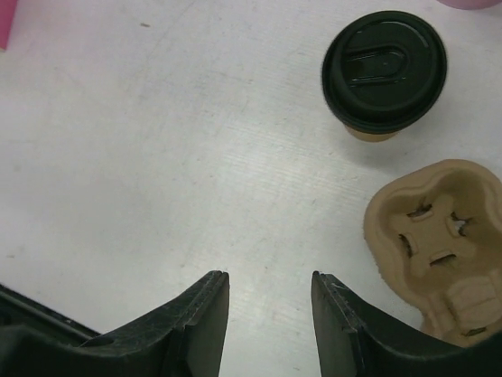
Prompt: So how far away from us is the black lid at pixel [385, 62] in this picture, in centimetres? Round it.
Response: ~25 centimetres

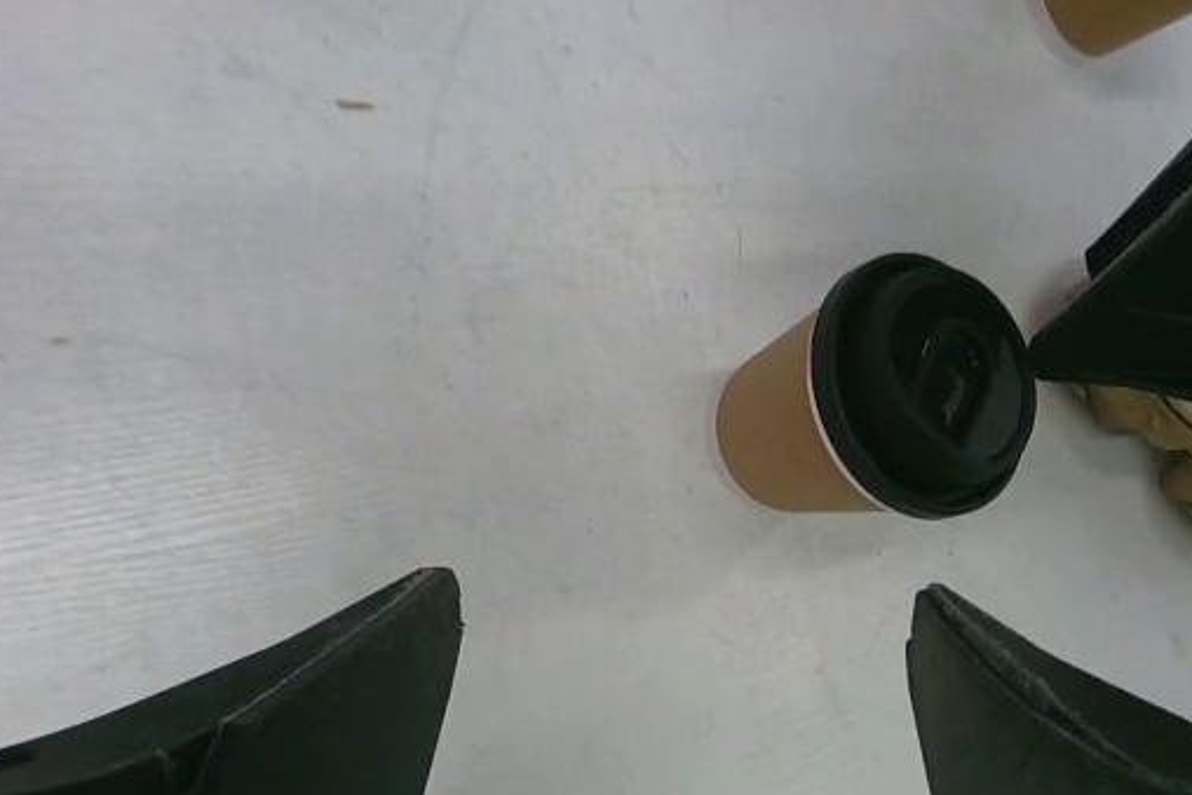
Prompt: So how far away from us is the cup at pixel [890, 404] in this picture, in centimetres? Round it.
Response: ~28 centimetres

